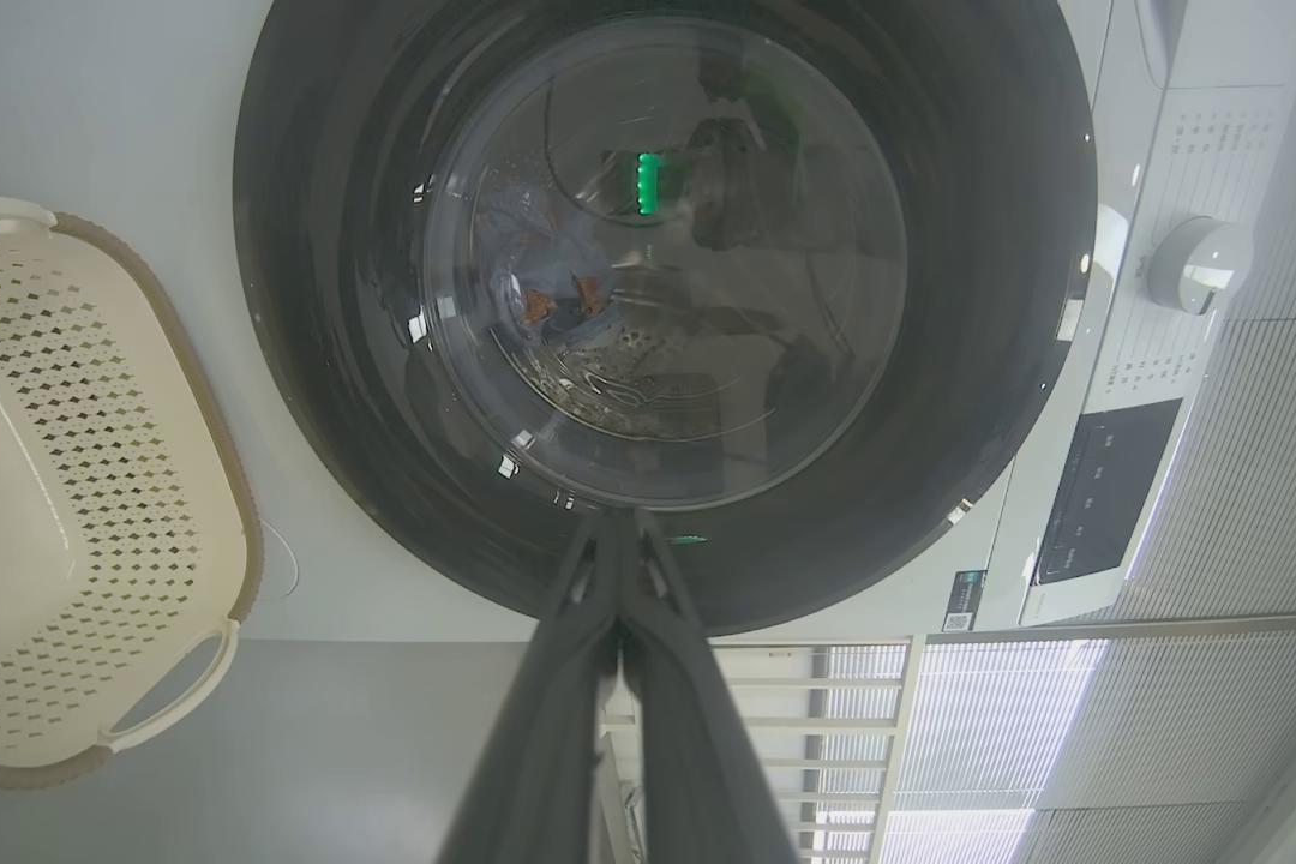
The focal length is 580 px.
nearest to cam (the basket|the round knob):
round knob
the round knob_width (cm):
5.4
